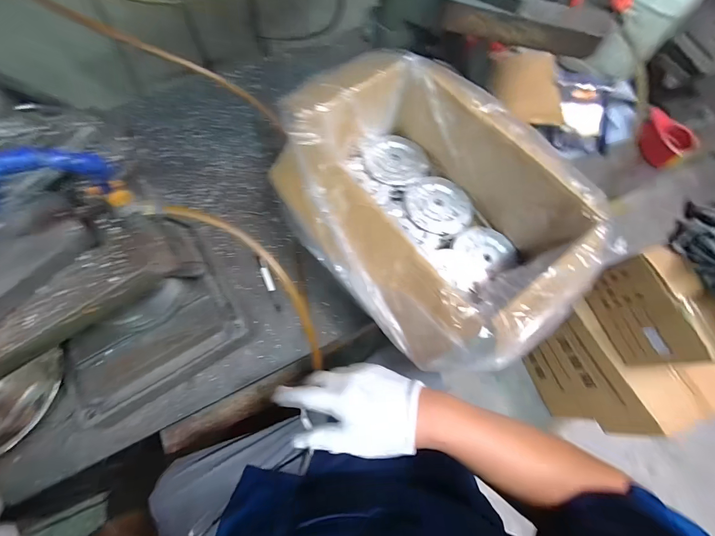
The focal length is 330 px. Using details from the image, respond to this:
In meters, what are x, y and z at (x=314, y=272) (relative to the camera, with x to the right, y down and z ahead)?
(-0.089, 0.008, 0.681)

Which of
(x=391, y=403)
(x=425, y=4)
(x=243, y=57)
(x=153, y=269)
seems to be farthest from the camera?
(x=243, y=57)

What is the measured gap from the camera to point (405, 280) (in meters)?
0.473

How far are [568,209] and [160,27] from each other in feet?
3.434

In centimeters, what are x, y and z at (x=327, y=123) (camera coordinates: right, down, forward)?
(-5.0, -24.6, 56.5)

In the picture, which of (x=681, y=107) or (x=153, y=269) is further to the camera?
(x=681, y=107)

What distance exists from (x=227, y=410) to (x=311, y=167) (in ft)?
2.359

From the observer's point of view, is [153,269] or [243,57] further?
[243,57]

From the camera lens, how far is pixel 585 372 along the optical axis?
3.159ft

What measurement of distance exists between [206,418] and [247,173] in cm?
64.2

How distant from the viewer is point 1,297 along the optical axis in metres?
0.316

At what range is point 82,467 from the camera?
0.553 m

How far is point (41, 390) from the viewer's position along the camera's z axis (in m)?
0.570

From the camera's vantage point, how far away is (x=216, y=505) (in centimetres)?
51.2

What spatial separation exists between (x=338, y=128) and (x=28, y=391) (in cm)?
71.8

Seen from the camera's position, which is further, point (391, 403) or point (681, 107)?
point (681, 107)

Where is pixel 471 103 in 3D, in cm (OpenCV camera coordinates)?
(19.4, -28.1, 57.1)

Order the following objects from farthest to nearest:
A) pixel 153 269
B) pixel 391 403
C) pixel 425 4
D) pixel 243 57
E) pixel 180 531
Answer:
1. pixel 243 57
2. pixel 425 4
3. pixel 180 531
4. pixel 153 269
5. pixel 391 403

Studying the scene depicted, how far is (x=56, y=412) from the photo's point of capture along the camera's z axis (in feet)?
1.853

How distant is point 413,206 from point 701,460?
1.332m

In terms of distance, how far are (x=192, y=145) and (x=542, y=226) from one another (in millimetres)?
781

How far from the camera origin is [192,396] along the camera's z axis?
0.603 metres

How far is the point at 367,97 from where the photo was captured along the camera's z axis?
605 millimetres
